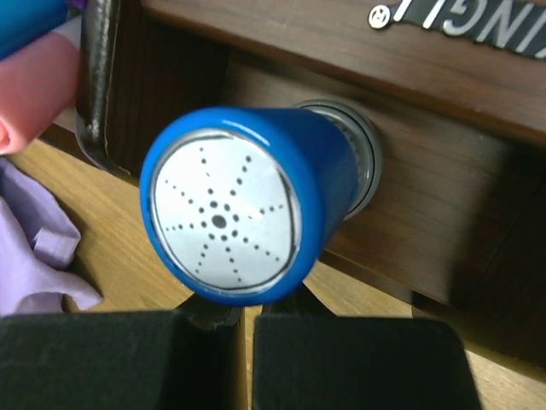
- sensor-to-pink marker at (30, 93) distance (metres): 0.06
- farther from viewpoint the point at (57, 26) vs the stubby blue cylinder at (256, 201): point at (57, 26)
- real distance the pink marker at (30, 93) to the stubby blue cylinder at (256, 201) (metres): 0.05
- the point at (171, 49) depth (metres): 0.08
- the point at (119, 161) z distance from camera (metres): 0.08
